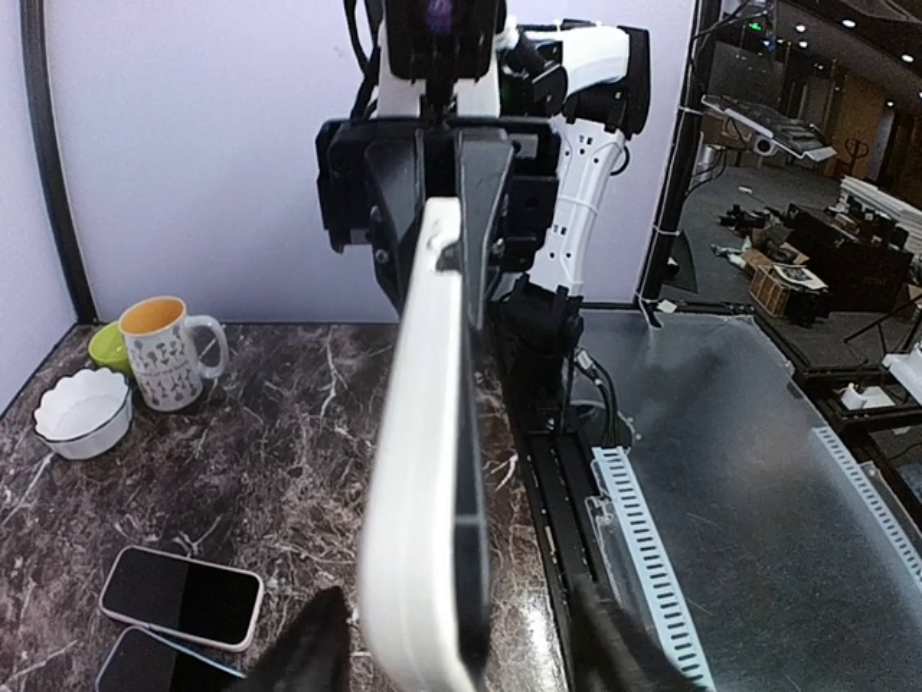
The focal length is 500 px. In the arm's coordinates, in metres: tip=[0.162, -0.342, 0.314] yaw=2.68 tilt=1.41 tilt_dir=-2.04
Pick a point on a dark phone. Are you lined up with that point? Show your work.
Dark phone: pixel (199, 601)
Spot straight below the gripper: (461, 610)
Error right in the image ≈ -0.205 m
Error up in the image ≈ 0.123 m
Image right, in the arm's axes = (cos(yaw), sin(yaw)) = (cos(2.68), sin(2.68)) = (-0.895, 0.445)
Image up, in the arm's axes = (-sin(yaw), cos(yaw)) = (-0.445, -0.895)
Move = error right · image right + error up · image up = -0.205 · (-0.895, 0.445) + 0.123 · (-0.445, -0.895) = (0.129, -0.201) m
New position = tip + move = (0.162, -0.342) + (0.129, -0.201) = (0.291, -0.543) m
Distance to move = √(0.129² + (-0.201)²) = 0.239 m
Lined up (within 0.02 m)? 0.239 ≥ 0.02, so no
